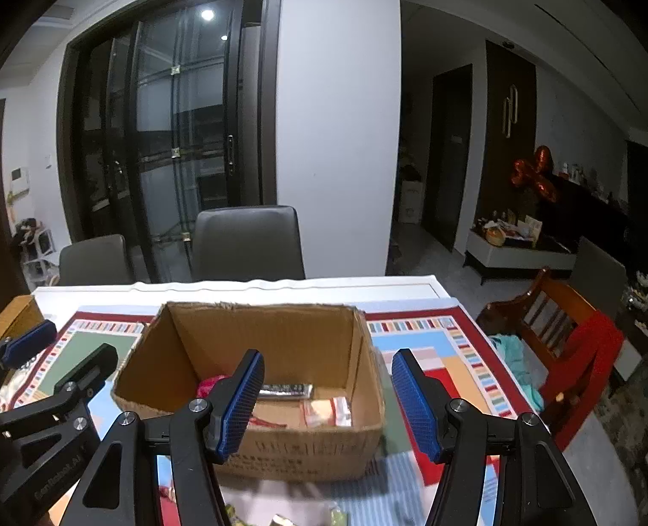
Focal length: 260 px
Which one is closer to the lens, the surface at <151, 351> or the surface at <380, 207>, in this image?
That would be the surface at <151, 351>.
Can you tell how far the surface at <450, 163> is from the camera?
Roughly 2.56 meters from the viewpoint.
What's the range from the camera to the surface at <191, 189>?
Depth: 1.32 meters.
I want to know how far the surface at <317, 64> is from the camera.
I'd estimate 0.98 meters.
Which one's further back, the surface at <324, 408> or the surface at <494, 167>?
The surface at <494, 167> is more distant.
Can you estimate how far the surface at <450, 163> is from the surface at <494, 167>?
The distance is about 0.71 meters.
